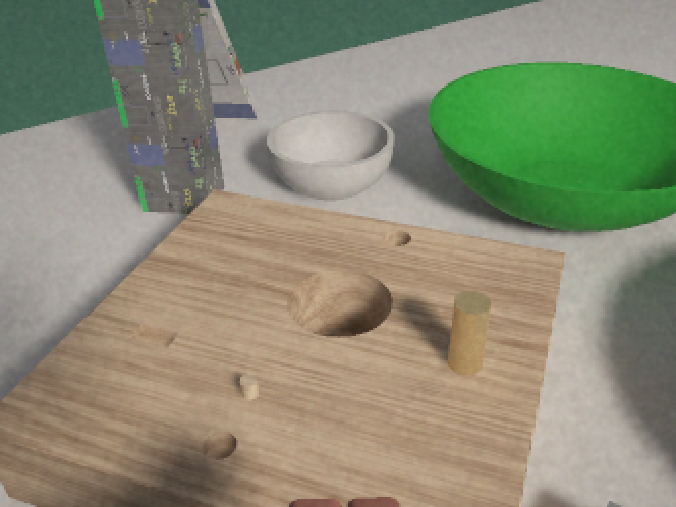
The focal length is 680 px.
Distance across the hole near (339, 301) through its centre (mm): 42 mm
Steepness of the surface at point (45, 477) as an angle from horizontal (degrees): 90 deg
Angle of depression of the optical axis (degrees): 36 deg
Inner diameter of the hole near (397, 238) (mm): 13 mm
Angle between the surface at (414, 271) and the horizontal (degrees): 0 deg
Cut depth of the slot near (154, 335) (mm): 4 mm
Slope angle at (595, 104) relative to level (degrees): 55 deg
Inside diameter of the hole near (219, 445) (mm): 11 mm
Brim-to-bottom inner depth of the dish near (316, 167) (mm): 28 mm
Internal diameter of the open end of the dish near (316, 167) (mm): 70 mm
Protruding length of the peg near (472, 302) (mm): 29 mm
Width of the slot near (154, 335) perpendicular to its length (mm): 8 mm
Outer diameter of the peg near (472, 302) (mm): 12 mm
